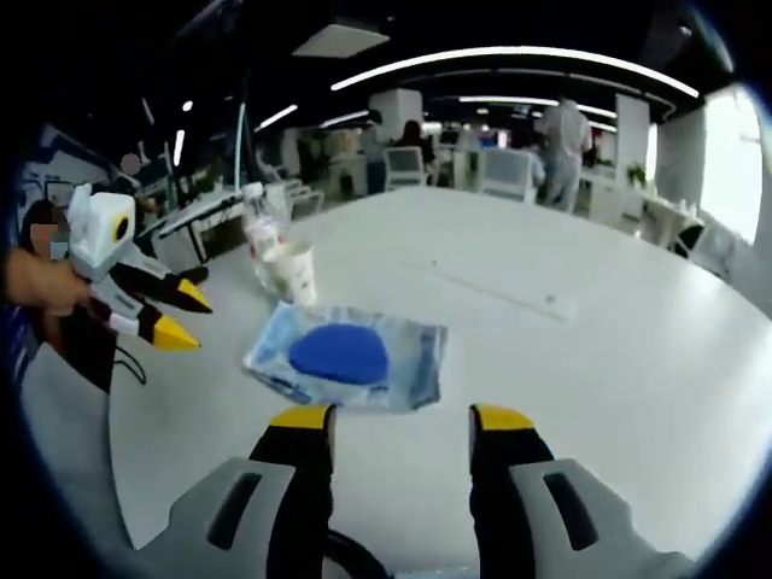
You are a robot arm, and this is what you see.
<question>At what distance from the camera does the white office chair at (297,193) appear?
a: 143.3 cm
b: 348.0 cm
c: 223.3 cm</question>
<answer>c</answer>
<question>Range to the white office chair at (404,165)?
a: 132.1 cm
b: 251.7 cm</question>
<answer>b</answer>
